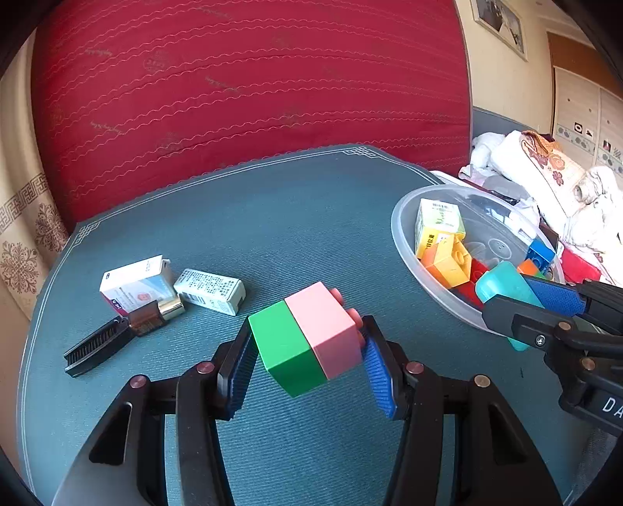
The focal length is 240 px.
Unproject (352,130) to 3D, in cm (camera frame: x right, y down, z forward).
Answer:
(13.5, -38.6, 62.3)

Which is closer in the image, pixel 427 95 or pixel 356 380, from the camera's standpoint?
pixel 356 380

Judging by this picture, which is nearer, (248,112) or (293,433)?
(293,433)

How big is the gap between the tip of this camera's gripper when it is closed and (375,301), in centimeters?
9.1

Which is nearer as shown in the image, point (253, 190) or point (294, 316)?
point (294, 316)

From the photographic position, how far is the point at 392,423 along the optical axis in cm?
12.3

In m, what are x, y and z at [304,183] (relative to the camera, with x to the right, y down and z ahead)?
(-0.004, -0.129, 0.383)

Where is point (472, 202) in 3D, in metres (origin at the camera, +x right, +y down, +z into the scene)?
(0.227, -0.079, 0.264)

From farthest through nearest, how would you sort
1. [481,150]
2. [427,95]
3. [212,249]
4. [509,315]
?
[481,150] > [427,95] > [212,249] > [509,315]

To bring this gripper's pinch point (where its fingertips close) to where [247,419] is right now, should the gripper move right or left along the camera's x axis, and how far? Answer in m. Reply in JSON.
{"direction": "left", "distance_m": 0.040}

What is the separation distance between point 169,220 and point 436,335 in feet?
1.255

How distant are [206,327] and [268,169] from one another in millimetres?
349

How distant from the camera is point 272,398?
143 mm

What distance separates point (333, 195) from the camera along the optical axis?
1.130 ft

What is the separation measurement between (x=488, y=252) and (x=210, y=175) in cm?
51.3

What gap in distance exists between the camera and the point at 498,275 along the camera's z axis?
9.9 centimetres

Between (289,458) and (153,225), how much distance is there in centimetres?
36.6

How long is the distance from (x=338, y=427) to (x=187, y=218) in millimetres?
332

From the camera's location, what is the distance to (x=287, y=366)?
0.265 ft

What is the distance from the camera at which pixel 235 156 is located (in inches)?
21.14

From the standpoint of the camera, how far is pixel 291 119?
0.543m

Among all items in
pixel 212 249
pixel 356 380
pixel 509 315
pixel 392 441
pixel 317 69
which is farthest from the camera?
pixel 317 69

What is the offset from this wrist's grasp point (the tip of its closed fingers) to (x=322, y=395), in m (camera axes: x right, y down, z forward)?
(0.011, 0.056, 0.013)

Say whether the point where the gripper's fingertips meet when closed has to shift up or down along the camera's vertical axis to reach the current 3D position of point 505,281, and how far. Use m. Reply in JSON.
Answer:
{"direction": "up", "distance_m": 0.023}

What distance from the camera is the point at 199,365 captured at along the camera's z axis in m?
0.075

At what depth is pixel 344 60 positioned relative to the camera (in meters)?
0.498

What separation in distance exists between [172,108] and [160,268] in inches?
18.48
